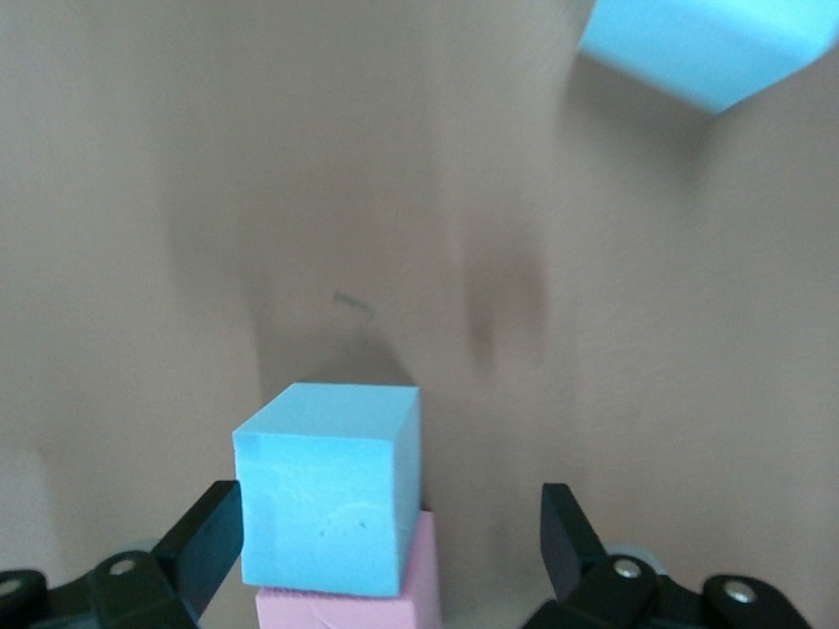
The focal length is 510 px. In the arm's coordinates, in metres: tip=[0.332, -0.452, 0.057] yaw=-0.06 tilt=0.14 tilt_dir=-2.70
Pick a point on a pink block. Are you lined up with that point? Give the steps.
Pink block: at (355, 609)
Spot straight below the gripper: (397, 496)
Offset right in the picture ≈ -0.016 m
Offset up in the picture ≈ -0.044 m
Picture right, in the arm's axes = (cos(yaw), sin(yaw)) = (cos(-0.06), sin(-0.06)) = (0.998, -0.060)
Picture up, in the arm's axes = (-sin(yaw), cos(yaw)) = (0.060, 0.998)
Move = offset right × picture right + offset up × picture up = -0.016 × (0.998, -0.060) + (-0.044) × (0.060, 0.998) = (-0.019, -0.043) m
Target = tip + move = (0.332, -0.452) + (-0.019, -0.043) = (0.313, -0.495) m
Distance to move = √((-0.019)² + (-0.043)²) = 0.047 m
Lined up (within 0.02 m)? 0.047 ≥ 0.02, so no
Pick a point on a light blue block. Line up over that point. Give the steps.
Light blue block: at (336, 505)
Spot straight below the gripper: (397, 496)
Offset right in the picture ≈ -0.022 m
Offset up in the picture ≈ -0.003 m
Picture right, in the arm's axes = (cos(yaw), sin(yaw)) = (cos(-0.06), sin(-0.06)) = (0.998, -0.060)
Picture up, in the arm's axes = (-sin(yaw), cos(yaw)) = (0.060, 0.998)
Move = offset right × picture right + offset up × picture up = -0.022 × (0.998, -0.060) + (-0.003) × (0.060, 0.998) = (-0.022, -0.002) m
Target = tip + move = (0.332, -0.452) + (-0.022, -0.002) = (0.310, -0.454) m
Distance to move = √((-0.022)² + (-0.002)²) = 0.022 m
Lined up before the move (within 0.02 m)? 0.022 ≥ 0.02, so no
